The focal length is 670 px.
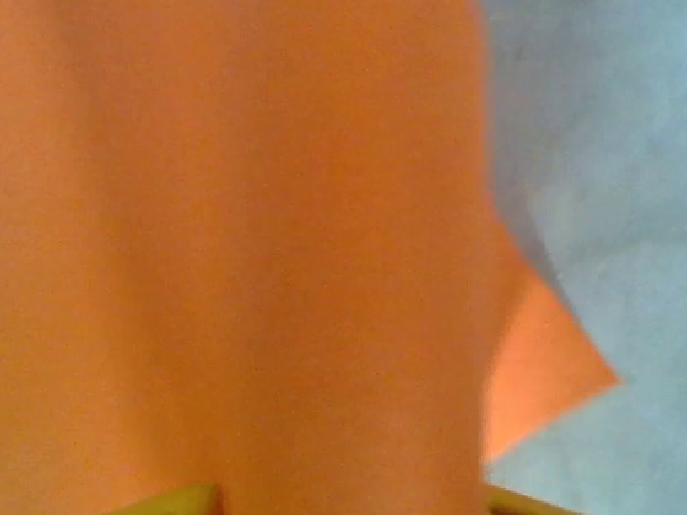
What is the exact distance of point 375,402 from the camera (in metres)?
0.08

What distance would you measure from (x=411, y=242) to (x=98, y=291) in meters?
0.05

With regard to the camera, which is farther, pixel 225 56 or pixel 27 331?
pixel 27 331

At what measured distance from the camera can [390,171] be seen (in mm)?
84

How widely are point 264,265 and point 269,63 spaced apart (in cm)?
2.6

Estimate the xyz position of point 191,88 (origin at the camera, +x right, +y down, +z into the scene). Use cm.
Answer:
(-2.1, -2.3, 9.1)

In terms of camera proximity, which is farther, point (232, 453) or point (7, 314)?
point (7, 314)

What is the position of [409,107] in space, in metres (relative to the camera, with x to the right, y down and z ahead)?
(0.008, -0.019, 0.083)

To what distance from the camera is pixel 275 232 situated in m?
0.09

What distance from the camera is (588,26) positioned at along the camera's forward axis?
0.08m

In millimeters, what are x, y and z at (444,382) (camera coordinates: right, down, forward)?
(13, 16, 83)

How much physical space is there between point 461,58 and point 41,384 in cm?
8.9

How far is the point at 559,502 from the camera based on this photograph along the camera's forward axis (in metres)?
0.10

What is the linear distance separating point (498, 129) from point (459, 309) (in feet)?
0.08

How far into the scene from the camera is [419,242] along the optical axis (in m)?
0.08

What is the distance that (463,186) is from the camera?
0.283ft

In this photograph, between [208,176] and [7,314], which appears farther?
[7,314]

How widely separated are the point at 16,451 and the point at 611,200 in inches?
4.36

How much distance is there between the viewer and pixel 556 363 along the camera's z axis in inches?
3.61

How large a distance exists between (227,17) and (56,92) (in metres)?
0.03

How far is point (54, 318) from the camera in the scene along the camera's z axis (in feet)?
0.36
